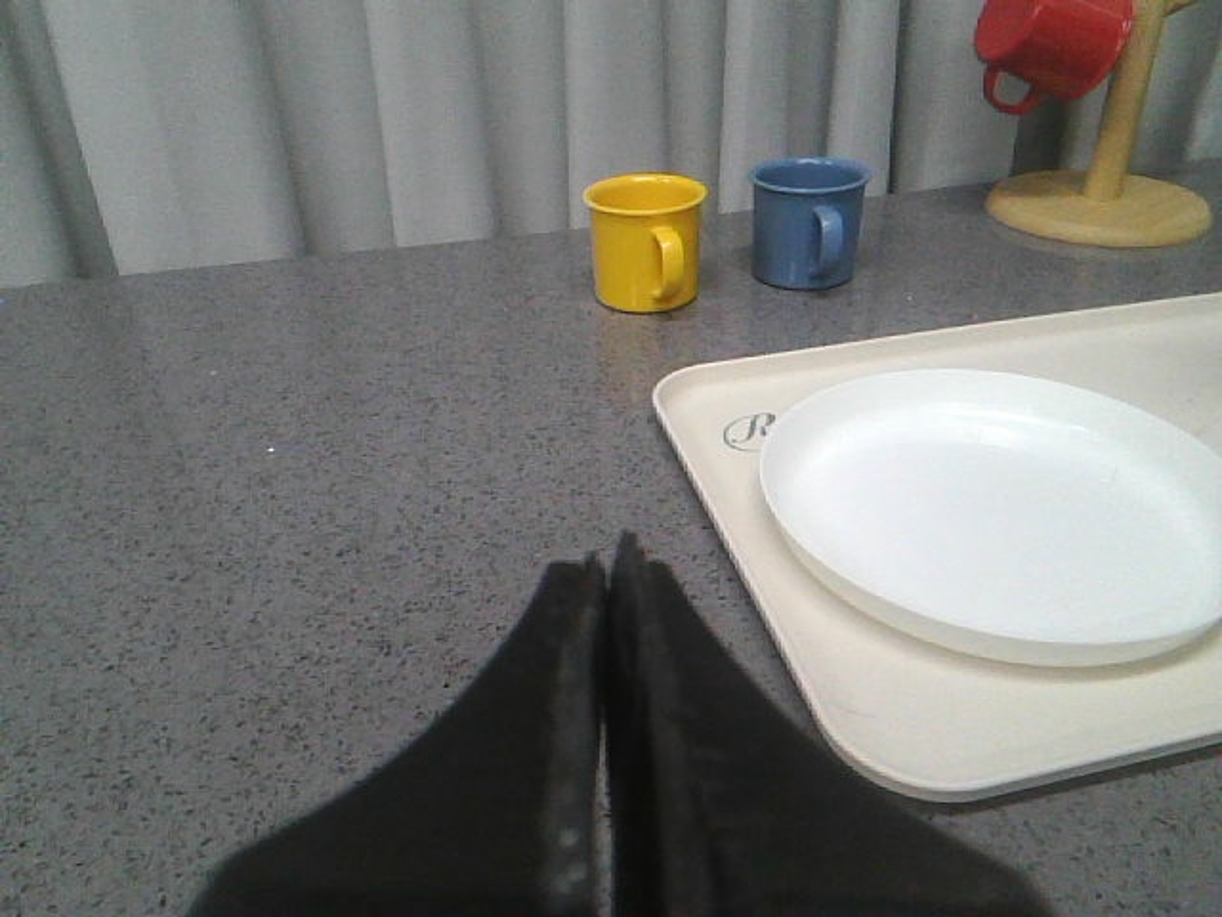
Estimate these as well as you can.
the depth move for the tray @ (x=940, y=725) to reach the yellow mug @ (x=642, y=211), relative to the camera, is farther
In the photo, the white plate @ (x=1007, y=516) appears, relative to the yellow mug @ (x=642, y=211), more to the right.
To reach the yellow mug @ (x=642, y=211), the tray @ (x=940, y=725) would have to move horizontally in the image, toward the left.
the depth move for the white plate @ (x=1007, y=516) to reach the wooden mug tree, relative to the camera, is farther
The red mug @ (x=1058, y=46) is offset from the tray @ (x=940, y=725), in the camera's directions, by 189 mm to the right, 339 mm up and 323 mm forward.
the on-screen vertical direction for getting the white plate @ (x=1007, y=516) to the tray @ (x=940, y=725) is down
